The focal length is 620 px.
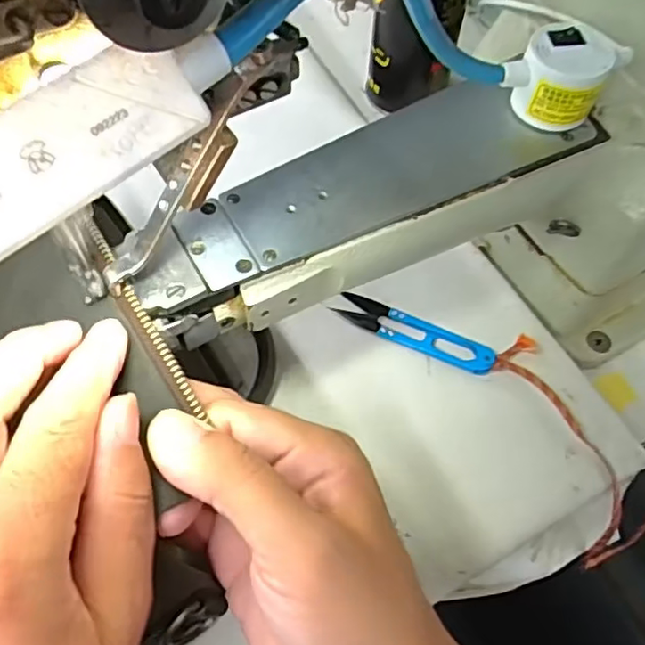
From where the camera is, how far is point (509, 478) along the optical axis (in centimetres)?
34.0

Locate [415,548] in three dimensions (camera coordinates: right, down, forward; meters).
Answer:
(0.049, 0.118, 0.326)

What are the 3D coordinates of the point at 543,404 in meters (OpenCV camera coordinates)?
(0.126, 0.046, 0.356)

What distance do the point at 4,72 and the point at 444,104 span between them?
0.668 ft

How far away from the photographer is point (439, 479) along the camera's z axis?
0.34 meters

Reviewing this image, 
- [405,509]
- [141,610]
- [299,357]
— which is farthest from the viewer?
[299,357]

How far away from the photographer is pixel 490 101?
28.8 centimetres

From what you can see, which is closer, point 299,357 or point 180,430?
point 180,430

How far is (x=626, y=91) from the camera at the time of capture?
0.29 meters

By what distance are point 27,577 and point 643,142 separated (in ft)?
0.97

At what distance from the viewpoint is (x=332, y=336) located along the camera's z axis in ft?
1.26

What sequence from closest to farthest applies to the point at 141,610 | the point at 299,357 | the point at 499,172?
the point at 141,610 → the point at 499,172 → the point at 299,357

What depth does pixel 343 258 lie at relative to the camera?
259mm

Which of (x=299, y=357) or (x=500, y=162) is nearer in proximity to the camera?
(x=500, y=162)

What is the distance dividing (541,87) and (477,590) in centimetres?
26.7

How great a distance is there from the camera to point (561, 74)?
262mm

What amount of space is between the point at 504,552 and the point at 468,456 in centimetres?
5.2

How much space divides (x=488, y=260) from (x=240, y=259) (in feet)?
0.71

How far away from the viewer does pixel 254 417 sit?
0.22 metres

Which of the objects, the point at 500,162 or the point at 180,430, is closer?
the point at 180,430

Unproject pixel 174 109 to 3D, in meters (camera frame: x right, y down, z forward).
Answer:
(-0.032, -0.046, 0.136)

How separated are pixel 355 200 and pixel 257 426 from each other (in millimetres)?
105

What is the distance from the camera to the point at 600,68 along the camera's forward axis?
25.9 centimetres
